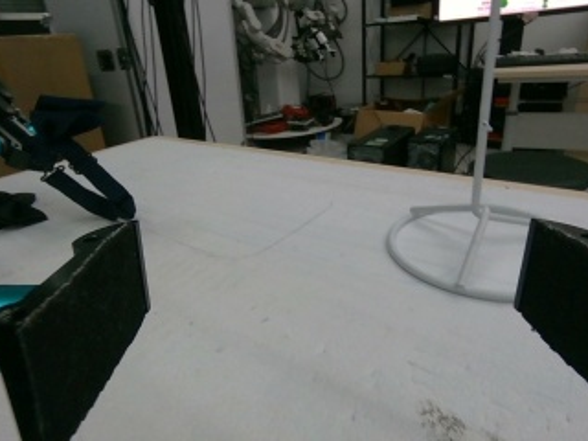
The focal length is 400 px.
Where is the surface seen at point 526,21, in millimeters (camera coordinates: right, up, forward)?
(861, 740, 1478)

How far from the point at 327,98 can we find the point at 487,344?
10.889ft

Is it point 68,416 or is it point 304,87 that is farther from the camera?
point 304,87

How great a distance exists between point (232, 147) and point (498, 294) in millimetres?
467

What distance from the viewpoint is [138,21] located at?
142.6 cm

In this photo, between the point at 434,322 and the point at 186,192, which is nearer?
the point at 434,322

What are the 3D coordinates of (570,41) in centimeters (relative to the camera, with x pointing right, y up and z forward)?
(155.1, 100.7, 223.9)

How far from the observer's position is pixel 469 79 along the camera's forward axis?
8.014 ft

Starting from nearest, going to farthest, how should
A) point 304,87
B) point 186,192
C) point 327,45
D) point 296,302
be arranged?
point 296,302
point 186,192
point 327,45
point 304,87

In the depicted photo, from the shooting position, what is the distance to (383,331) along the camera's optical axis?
22.1 centimetres

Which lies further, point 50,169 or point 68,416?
point 50,169

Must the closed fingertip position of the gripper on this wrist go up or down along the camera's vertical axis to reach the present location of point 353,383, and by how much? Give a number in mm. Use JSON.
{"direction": "down", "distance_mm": 71}

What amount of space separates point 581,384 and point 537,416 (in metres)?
0.031

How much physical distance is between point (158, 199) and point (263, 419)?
12.31 inches

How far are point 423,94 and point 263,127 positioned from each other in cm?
125.2

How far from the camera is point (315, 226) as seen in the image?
0.344 meters

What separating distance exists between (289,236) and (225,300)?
0.094 m

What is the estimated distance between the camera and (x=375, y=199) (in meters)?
0.390

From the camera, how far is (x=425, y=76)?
9.409ft

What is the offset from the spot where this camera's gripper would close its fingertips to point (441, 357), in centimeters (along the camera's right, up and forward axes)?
(6.6, -6.2, 8.8)

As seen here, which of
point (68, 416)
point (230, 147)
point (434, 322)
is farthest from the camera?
point (230, 147)

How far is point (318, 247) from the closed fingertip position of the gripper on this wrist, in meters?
0.201

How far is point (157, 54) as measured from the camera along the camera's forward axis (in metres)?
1.478

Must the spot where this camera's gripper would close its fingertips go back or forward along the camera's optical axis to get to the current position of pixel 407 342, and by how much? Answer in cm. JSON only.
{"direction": "forward", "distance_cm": 9.9}

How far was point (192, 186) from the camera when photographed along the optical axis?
18.31 inches

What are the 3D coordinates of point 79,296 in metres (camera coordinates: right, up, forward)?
(-0.036, -0.013, 0.066)

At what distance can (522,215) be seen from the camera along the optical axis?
32.8cm
